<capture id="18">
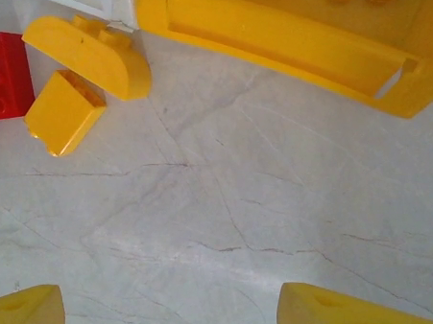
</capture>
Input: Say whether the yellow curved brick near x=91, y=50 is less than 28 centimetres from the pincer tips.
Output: Yes.
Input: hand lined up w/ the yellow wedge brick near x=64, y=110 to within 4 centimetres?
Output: No.
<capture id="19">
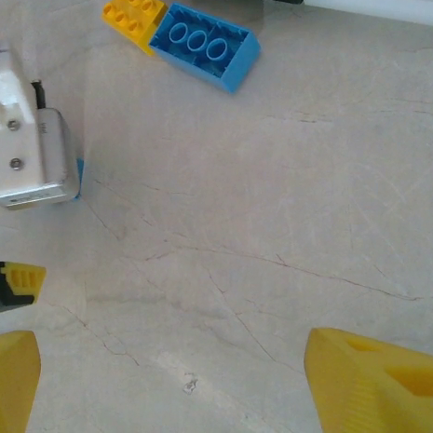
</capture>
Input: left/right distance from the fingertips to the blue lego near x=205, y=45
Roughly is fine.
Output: 2 centimetres to the right.
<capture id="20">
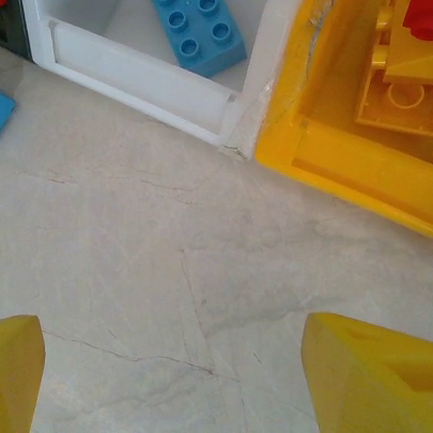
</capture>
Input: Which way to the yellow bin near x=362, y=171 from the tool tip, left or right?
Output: Right.
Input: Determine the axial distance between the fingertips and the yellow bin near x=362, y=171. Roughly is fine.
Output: 7 centimetres.
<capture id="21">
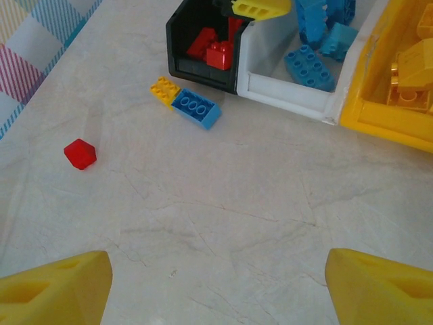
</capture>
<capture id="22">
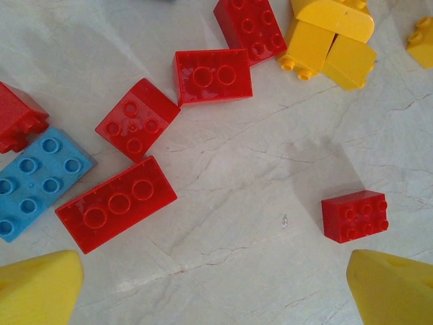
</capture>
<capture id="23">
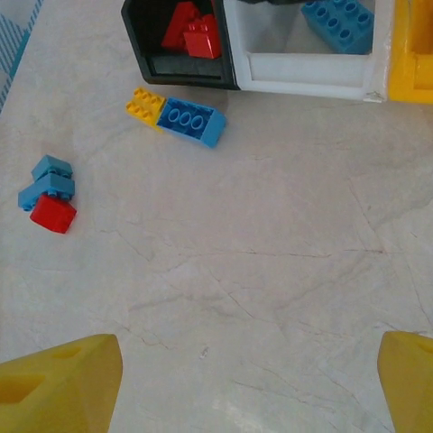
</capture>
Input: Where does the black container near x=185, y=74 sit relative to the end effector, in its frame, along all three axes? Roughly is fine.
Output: 6 centimetres to the left, 5 centimetres up, 28 centimetres forward.
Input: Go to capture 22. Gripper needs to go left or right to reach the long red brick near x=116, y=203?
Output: Left.
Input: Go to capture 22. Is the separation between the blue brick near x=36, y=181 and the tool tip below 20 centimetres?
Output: Yes.
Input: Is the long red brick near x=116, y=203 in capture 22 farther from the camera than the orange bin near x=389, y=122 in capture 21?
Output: No.
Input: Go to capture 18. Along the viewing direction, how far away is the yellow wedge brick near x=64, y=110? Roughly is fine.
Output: 21 centimetres.
